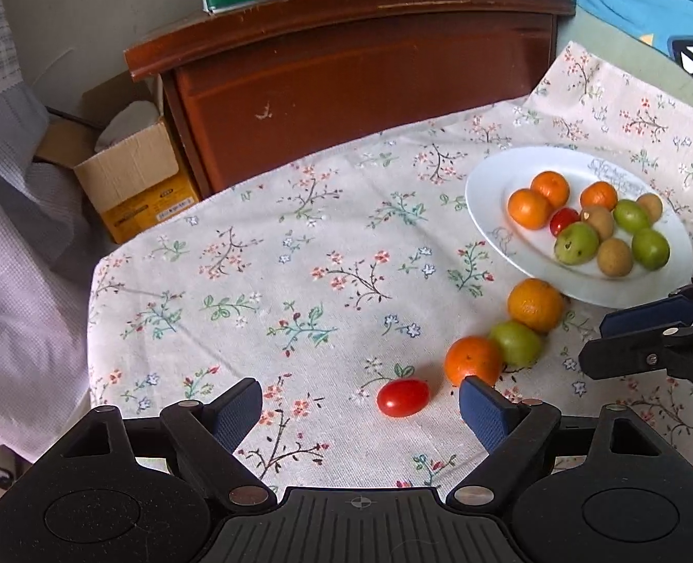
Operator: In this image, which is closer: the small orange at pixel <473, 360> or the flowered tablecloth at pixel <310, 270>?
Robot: The small orange
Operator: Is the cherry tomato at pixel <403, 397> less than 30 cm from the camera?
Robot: Yep
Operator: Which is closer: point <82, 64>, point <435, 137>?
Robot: Point <435, 137>
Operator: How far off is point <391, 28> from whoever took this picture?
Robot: Around 29.5 cm
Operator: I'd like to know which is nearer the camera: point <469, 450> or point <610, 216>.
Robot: Point <469, 450>
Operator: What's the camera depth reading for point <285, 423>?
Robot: Around 19.5 cm
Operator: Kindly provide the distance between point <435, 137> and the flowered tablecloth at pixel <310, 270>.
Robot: Around 21.3 cm
